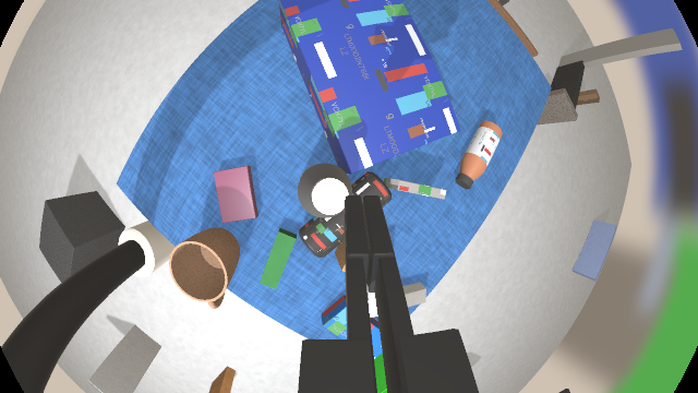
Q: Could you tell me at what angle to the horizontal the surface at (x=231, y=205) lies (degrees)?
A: ~0°
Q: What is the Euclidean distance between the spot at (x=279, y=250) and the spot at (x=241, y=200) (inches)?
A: ~4 inches
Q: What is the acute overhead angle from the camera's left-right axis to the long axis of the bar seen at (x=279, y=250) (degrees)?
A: ~65°
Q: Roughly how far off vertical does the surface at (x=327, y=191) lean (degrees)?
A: ~90°
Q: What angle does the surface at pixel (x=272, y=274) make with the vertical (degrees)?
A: ~90°
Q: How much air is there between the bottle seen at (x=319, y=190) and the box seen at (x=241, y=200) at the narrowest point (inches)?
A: ~3 inches
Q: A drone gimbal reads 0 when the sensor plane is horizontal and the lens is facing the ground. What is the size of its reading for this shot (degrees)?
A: ~13°
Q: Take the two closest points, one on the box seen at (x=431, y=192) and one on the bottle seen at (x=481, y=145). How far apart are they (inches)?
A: ~2 inches
